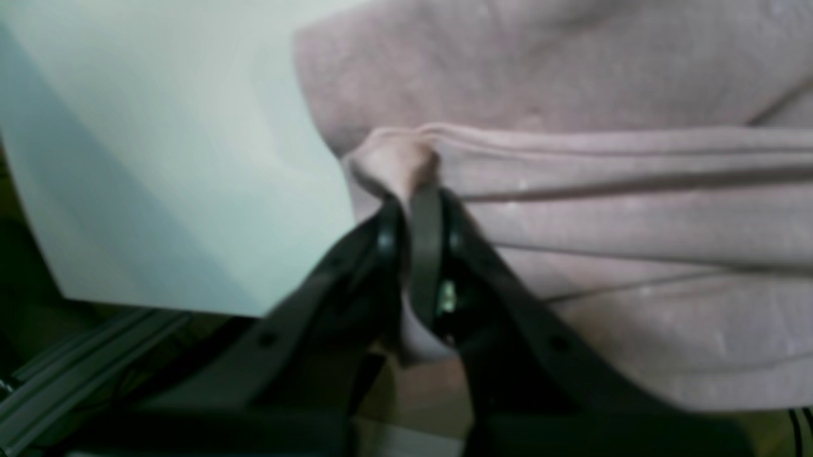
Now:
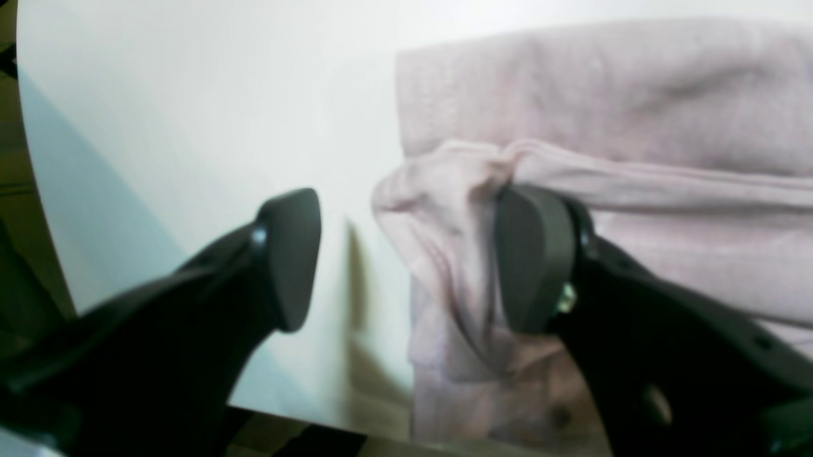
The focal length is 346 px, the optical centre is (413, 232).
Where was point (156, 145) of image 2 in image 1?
[79, 20]
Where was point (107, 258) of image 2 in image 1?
[61, 158]
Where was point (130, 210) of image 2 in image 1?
[70, 100]
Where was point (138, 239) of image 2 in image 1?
[83, 132]
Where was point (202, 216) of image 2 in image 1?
[132, 94]
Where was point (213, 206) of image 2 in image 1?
[139, 80]
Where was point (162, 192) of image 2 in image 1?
[93, 73]
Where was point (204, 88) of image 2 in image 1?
out of view
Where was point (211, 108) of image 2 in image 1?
out of view
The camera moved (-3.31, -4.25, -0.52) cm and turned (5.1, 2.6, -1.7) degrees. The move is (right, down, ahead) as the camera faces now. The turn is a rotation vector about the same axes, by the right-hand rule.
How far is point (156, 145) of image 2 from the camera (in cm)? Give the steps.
Same point in image 1: (79, 20)
Lens distortion: too large to triangulate
Estimated depth ≈ 14.6 cm
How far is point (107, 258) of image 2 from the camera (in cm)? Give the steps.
Same point in image 1: (61, 158)
Lens distortion: small
With the camera's turn undone = (61, 158) rotated by (-5.1, -2.6, 1.7) degrees = (36, 176)
Shift in y = 176 - 258 = -82 px
Pixels from centre = 176 - 232 = -56 px
Depth = (focal length × move down - pixels from centre × move ahead) / shift = (346 × (-4.25) - (-56) × (-0.52)) / (-82) = (-1470.5 - 29.12) / (-82) = -1499.62 / (-82) = 18.3 cm
